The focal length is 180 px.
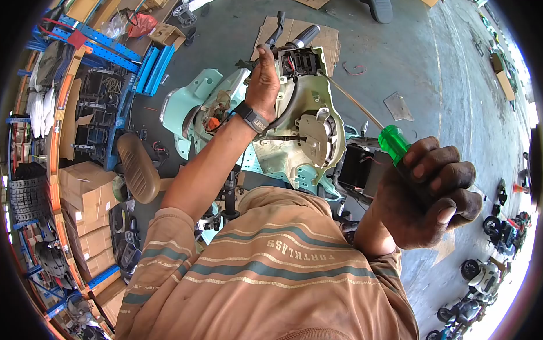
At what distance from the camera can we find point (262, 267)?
19.9 cm

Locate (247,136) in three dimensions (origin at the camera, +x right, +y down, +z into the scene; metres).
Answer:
(-0.040, -0.056, 0.295)

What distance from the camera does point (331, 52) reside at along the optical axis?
1321 mm

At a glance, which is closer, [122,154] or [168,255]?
[168,255]

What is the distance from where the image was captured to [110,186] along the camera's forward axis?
50.51 inches

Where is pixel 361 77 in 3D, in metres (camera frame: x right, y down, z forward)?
(0.823, -0.842, 1.319)

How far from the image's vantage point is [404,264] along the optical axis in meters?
1.456

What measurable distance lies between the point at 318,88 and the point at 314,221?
26.0 centimetres

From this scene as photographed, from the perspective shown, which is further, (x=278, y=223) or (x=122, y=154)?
(x=122, y=154)

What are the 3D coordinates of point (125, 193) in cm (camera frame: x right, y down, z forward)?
(-144.5, 23.4, 132.8)

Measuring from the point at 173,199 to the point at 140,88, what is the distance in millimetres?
1797

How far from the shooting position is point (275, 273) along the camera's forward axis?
0.202 meters

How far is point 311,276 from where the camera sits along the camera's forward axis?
0.671 feet

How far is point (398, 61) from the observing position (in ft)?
4.183

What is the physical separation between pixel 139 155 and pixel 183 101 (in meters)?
0.763

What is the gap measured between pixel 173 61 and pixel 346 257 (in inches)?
82.39

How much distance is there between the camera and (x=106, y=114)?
124.7cm

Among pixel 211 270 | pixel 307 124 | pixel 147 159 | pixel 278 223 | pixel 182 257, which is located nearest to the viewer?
pixel 211 270

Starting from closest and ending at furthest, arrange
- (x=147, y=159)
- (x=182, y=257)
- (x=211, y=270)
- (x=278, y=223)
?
(x=211, y=270) < (x=182, y=257) < (x=278, y=223) < (x=147, y=159)

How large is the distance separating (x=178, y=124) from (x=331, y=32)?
1658mm

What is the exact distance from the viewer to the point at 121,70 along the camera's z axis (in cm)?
121.6

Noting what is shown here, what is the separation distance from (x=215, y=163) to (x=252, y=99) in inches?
4.75

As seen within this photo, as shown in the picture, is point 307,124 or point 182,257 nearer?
point 182,257
